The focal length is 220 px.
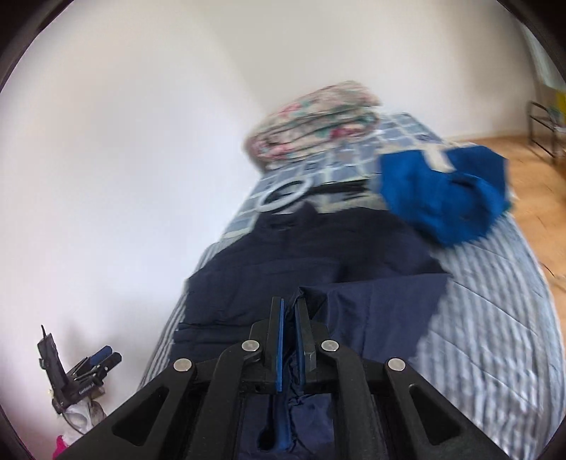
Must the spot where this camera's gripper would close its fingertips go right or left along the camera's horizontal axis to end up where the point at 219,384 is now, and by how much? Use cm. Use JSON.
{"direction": "left", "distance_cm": 2.1}

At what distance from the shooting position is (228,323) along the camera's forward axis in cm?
47.1

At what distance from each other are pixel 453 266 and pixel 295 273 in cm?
33.5

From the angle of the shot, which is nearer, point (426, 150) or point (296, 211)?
point (426, 150)

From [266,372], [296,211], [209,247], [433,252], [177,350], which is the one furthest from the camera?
[209,247]

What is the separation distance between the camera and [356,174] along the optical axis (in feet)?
2.52

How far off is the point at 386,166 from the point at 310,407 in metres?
0.47

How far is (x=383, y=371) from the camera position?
60mm

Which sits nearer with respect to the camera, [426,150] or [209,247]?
[426,150]

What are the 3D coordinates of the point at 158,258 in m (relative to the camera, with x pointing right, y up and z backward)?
(-0.426, -0.049, -0.644)

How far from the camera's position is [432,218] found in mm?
341

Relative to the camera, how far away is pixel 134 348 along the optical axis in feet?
1.55

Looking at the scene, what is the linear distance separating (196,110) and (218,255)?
819mm

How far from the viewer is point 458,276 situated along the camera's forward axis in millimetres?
291

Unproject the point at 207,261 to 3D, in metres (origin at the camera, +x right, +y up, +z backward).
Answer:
(-0.279, -0.063, -0.754)

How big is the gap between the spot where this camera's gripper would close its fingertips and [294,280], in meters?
0.34

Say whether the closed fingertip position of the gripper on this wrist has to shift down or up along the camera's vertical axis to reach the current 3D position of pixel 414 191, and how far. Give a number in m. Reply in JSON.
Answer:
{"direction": "up", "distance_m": 0.144}

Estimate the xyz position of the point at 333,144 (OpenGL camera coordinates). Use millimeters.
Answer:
(270, 547, -1078)

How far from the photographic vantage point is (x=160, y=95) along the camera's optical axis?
2.318ft

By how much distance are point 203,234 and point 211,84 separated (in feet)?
3.41

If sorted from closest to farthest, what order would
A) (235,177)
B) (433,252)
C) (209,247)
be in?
(433,252) < (209,247) < (235,177)

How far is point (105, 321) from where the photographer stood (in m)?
0.42

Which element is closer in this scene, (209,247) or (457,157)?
(457,157)

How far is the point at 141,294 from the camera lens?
55.4cm

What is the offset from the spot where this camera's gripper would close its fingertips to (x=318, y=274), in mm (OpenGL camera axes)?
(70, -26, -313)

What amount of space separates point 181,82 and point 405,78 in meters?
1.50

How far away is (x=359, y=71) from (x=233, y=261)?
5.066ft
